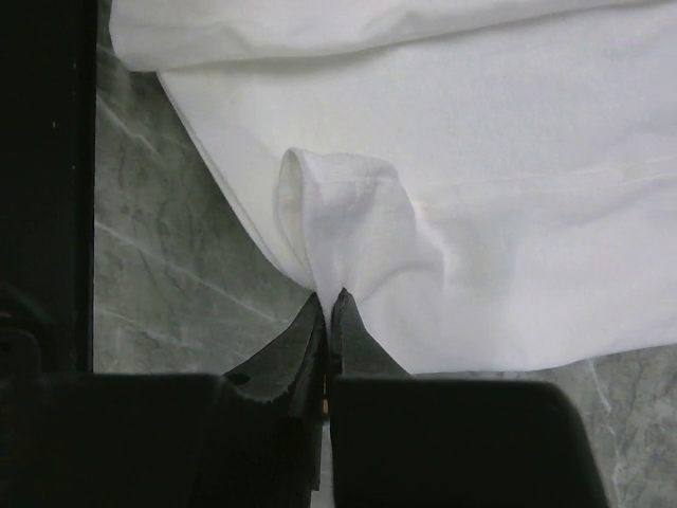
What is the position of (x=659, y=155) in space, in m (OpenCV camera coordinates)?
(0.140, -0.043, 0.184)

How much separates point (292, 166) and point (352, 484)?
5.95 inches

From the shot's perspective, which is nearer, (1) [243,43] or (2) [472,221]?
(1) [243,43]

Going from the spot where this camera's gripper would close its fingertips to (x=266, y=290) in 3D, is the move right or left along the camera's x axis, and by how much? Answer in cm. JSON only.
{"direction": "left", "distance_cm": 3.3}

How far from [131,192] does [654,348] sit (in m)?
0.263

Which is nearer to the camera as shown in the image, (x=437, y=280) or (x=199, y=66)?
(x=199, y=66)

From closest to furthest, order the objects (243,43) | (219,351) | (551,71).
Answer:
1. (243,43)
2. (551,71)
3. (219,351)

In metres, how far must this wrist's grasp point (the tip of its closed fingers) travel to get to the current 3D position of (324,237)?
0.024

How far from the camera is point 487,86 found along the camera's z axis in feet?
0.578

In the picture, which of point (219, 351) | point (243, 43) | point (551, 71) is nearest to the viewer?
point (243, 43)

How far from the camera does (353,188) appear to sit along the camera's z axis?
161 mm

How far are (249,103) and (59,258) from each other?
4.49 inches

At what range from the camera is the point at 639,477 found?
226mm

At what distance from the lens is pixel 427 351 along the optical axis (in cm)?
19.2

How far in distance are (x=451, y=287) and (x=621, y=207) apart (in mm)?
85

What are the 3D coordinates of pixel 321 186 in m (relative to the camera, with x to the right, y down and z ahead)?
(-0.009, -0.024, 0.152)

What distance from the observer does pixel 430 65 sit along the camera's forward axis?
6.80 inches

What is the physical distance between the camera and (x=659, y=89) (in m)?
0.178

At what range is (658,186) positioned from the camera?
186mm

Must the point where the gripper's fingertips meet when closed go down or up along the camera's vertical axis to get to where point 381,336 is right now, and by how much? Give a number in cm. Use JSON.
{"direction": "down", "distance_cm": 2.0}

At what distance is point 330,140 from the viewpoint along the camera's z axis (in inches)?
6.92

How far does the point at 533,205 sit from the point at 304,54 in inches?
4.55

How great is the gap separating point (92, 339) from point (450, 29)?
0.704ft

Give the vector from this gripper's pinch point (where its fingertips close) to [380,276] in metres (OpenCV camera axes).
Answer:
(0.020, -0.008, 0.028)

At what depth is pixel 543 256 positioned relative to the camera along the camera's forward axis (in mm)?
188

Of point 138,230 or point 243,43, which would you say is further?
point 138,230

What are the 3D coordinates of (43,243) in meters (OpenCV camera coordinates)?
(-0.138, -0.004, 0.187)
